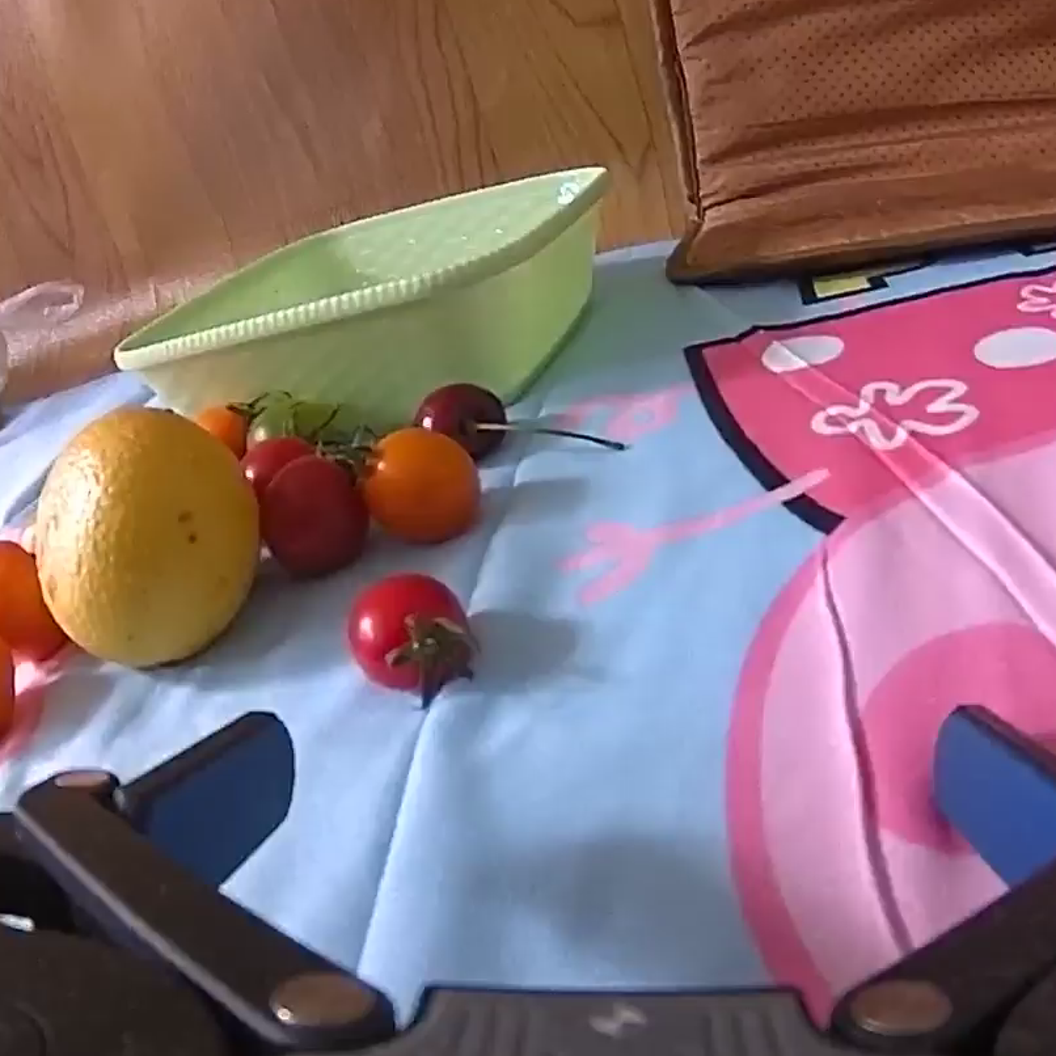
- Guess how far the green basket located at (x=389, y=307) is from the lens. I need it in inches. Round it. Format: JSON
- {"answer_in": 11}
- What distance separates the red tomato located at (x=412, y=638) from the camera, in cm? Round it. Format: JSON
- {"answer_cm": 19}
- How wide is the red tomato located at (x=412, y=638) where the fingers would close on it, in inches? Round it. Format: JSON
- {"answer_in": 1}
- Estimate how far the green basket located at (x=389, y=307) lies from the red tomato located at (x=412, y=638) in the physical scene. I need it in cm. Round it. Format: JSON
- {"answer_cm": 13}
